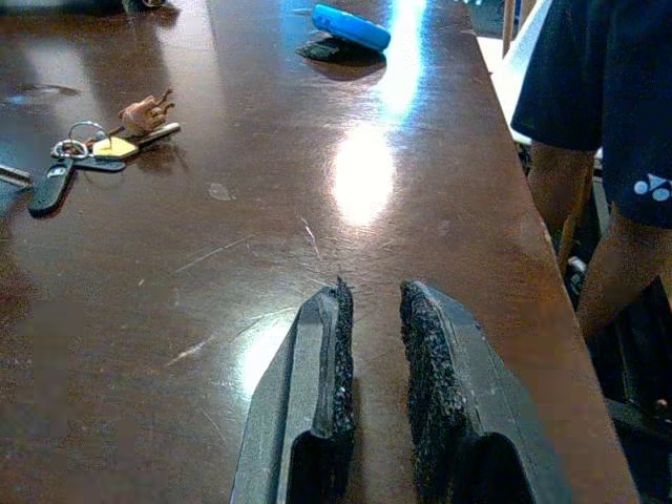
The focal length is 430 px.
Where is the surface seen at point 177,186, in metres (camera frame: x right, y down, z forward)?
(-0.077, -0.029, 0.206)

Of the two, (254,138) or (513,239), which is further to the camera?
(254,138)

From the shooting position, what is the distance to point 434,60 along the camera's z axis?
35.5 cm

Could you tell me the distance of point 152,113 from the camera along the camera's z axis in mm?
233

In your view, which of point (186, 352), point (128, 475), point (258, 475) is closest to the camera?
point (258, 475)

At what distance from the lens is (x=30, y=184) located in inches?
8.03

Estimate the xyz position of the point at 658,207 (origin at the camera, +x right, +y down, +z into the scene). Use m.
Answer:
(0.416, -0.049, 0.545)

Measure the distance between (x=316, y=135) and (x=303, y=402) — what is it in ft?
0.64

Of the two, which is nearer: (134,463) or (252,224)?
(134,463)

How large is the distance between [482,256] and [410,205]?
1.65 inches

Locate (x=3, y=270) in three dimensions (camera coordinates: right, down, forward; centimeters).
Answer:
(-12.7, 1.0, 16.1)

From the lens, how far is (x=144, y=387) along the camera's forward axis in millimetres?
123

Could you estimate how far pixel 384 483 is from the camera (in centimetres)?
10.3

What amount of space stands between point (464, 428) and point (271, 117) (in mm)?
235

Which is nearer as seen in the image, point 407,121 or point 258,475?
point 258,475

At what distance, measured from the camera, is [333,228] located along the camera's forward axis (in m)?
0.18

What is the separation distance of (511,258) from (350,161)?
9.8 centimetres

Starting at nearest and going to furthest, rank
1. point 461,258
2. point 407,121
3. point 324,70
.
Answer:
point 461,258 → point 407,121 → point 324,70

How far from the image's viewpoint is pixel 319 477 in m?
0.07

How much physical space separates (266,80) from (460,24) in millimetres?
247

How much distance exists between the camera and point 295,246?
0.560ft

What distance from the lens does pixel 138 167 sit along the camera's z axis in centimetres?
21.9

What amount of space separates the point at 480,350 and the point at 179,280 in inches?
4.46
